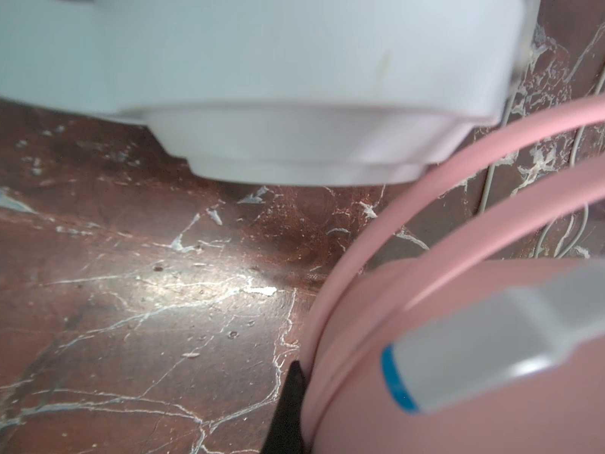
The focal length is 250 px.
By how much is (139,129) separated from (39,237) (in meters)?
0.058

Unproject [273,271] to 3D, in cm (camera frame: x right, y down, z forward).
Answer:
(-1.8, 2.6, 15.8)

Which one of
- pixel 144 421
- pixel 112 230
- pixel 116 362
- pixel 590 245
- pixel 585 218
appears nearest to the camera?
pixel 112 230

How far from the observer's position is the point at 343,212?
0.536 feet

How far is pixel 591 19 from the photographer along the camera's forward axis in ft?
0.638

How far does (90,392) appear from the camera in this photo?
5.46 inches

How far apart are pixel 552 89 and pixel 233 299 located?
294 millimetres

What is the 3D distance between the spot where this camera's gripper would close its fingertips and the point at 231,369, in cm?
9.9

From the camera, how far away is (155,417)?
0.527 feet

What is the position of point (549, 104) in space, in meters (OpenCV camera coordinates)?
(0.212, -0.098, 0.211)

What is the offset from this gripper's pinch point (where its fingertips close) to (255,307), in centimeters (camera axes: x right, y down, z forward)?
(-3.1, -0.4, 6.8)

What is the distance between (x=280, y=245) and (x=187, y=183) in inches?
2.36

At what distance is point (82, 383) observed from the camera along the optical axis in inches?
5.32

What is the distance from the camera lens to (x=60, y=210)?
4.19 inches

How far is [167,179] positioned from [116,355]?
94mm

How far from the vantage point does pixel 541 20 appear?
0.573ft

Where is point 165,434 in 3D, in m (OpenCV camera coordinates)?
(-0.089, 0.126, 0.169)

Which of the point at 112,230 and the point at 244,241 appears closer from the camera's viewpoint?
the point at 112,230

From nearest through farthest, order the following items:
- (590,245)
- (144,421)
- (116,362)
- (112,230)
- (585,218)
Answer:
(112,230), (116,362), (144,421), (585,218), (590,245)

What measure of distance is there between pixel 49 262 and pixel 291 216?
0.110 m

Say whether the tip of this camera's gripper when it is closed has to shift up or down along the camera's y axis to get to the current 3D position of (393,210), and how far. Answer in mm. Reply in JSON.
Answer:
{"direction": "up", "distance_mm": 54}

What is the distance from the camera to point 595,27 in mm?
200

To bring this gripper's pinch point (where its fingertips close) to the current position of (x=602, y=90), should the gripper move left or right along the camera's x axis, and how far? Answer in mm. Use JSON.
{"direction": "right", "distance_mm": 286}

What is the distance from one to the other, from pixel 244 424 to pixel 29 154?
0.661 ft

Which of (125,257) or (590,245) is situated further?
(590,245)

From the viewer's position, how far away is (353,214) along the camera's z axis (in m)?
0.167
